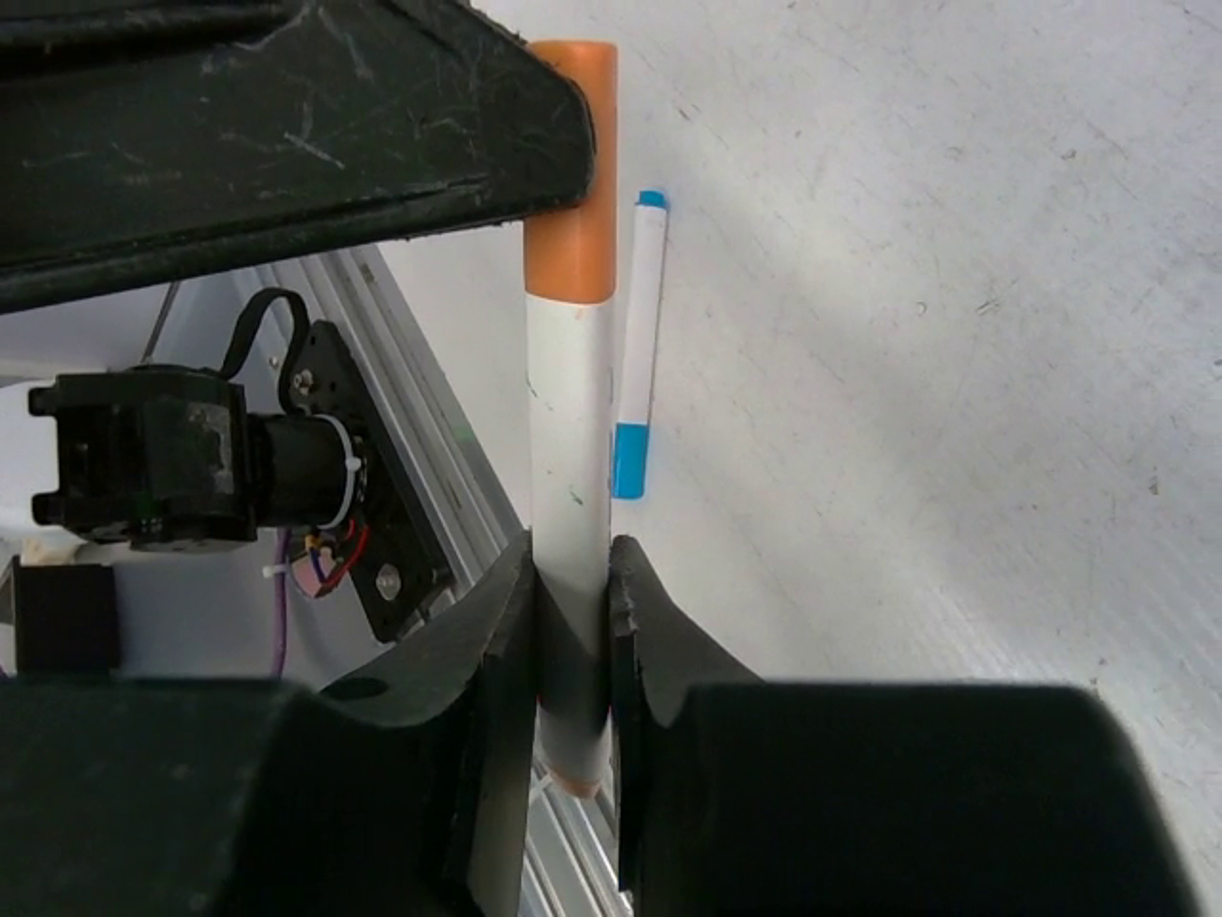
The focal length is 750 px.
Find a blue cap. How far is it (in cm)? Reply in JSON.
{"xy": [631, 434], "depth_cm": 29.9}
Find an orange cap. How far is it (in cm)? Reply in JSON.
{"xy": [569, 243], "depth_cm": 9.4}
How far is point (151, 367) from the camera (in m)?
0.333
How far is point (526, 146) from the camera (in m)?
0.084
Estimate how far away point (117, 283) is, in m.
0.077
